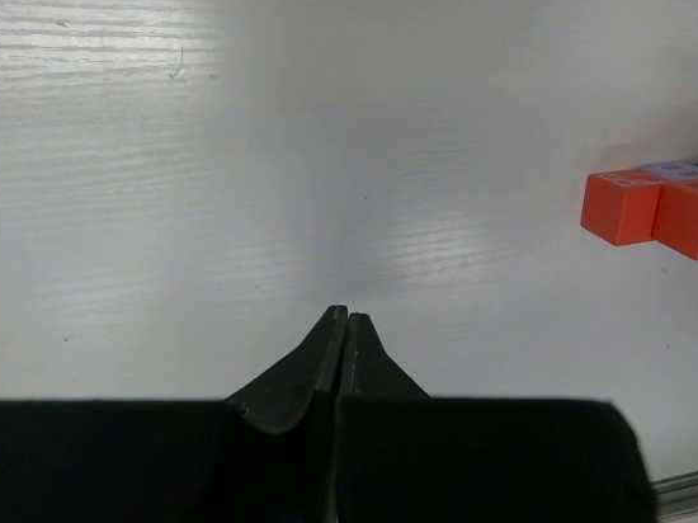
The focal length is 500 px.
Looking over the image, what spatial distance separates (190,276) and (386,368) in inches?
6.35

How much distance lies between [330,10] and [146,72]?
0.08 m

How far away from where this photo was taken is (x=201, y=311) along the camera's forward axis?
245mm

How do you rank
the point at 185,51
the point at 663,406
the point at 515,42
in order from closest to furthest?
the point at 185,51, the point at 515,42, the point at 663,406

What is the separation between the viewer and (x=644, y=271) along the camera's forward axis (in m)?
0.29

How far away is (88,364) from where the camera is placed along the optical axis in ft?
0.80

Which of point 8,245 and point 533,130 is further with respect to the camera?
point 533,130

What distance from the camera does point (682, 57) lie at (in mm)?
240

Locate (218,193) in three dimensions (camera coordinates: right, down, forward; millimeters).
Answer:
(-57, -30, 223)

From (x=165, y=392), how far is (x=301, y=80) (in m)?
0.17

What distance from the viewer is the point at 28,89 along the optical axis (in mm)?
192

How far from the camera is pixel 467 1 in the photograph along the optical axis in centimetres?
21.0

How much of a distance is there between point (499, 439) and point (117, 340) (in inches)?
9.60

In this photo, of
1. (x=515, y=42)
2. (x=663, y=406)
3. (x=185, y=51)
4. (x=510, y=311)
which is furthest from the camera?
(x=663, y=406)

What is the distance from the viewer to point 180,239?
228mm

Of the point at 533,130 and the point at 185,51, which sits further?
the point at 533,130

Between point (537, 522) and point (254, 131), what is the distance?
20.6cm

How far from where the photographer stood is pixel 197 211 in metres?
0.22

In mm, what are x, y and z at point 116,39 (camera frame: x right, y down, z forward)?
(-88, -84, 191)

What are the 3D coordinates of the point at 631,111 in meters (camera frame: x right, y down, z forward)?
(0.144, -0.077, 0.247)

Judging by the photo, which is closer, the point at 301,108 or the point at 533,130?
the point at 301,108

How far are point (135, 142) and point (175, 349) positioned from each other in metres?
0.10

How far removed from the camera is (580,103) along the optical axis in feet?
0.79
